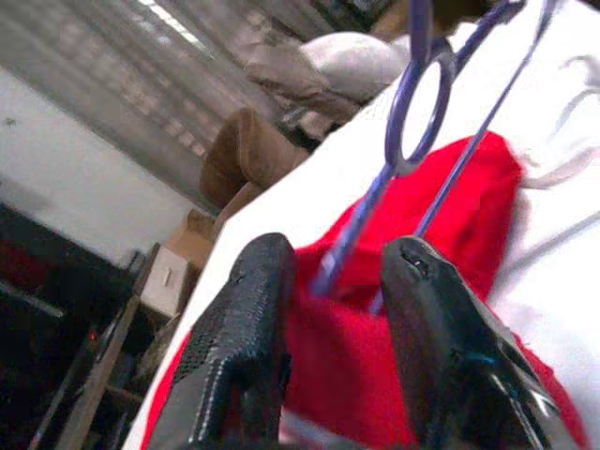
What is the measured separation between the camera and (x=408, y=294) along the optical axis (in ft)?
0.250

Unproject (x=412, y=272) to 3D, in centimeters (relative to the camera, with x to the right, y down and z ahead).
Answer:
(2.3, 1.0, 7.8)

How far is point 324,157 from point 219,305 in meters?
0.569

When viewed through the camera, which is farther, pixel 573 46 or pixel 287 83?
pixel 287 83

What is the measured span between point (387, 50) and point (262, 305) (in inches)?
41.73

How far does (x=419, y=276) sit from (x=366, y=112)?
55.9cm

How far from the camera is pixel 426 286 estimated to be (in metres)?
0.072

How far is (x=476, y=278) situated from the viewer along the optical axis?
25.5 cm

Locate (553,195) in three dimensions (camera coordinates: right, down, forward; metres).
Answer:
(0.164, -0.019, 0.247)

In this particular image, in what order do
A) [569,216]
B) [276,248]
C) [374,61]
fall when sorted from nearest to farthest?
[276,248]
[569,216]
[374,61]

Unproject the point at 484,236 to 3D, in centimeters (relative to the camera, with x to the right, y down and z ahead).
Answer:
(12.4, 0.9, 26.0)

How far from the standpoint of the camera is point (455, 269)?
2.98 inches

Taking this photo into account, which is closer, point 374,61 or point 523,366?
point 523,366

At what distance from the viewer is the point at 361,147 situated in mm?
535

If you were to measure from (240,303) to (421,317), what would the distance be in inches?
1.29

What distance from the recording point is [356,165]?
1.689 ft

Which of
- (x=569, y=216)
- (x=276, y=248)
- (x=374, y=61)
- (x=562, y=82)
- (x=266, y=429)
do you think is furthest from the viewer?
(x=374, y=61)

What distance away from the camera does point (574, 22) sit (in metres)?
0.362

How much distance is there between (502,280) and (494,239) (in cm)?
2.8

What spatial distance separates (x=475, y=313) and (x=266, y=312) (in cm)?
3.6

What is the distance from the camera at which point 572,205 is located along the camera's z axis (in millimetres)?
236

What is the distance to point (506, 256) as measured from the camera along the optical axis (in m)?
0.258
